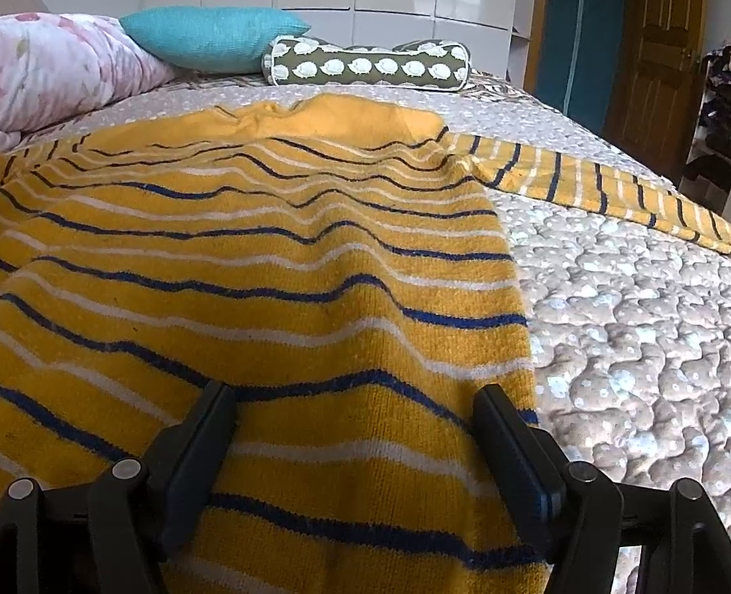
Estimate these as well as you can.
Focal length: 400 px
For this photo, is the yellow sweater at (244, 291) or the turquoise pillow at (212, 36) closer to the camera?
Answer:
the yellow sweater
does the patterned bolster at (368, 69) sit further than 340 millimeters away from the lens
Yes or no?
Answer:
yes
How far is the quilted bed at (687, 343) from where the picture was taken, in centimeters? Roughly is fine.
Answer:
15 centimeters
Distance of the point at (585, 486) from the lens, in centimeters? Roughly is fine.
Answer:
7 centimeters
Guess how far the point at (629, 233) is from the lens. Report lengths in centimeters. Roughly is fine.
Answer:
23 centimeters
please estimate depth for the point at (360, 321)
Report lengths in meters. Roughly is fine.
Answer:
0.13 meters
